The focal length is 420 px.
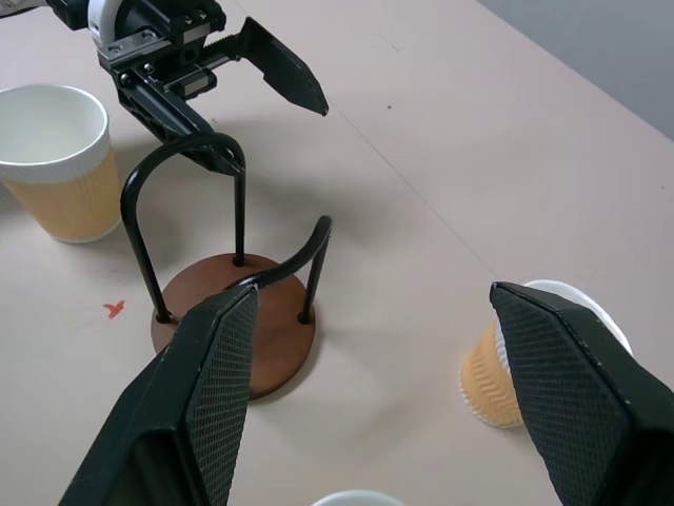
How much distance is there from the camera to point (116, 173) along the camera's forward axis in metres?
0.270

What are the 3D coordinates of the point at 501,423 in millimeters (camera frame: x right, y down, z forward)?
(110, 110, 267)

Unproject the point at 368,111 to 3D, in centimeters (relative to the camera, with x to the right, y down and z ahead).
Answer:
(3.7, -14.6, 42.7)

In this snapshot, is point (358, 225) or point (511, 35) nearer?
point (358, 225)

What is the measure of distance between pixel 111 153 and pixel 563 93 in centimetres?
53.5

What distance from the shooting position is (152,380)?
64 millimetres

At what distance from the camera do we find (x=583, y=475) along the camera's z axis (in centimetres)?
6.8

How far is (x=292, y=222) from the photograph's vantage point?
0.331m

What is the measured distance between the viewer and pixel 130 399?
0.062m

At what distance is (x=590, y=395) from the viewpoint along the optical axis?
65mm

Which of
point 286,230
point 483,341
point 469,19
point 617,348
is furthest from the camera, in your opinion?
point 469,19

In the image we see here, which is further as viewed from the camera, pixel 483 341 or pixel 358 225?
pixel 358 225

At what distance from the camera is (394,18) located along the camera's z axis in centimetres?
54.6

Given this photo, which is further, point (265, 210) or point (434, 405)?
point (265, 210)

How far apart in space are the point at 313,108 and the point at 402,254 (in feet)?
0.463

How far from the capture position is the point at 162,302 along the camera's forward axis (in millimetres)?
246

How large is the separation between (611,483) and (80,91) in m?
0.301

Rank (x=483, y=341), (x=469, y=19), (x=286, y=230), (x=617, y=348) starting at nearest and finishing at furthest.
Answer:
(x=617, y=348) → (x=483, y=341) → (x=286, y=230) → (x=469, y=19)

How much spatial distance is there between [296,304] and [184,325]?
215 millimetres

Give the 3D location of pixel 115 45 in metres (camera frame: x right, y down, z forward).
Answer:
(-0.108, -0.103, 0.204)

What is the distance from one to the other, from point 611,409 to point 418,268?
0.904 ft

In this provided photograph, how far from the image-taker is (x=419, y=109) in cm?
44.7

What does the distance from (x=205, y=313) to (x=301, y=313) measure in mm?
204
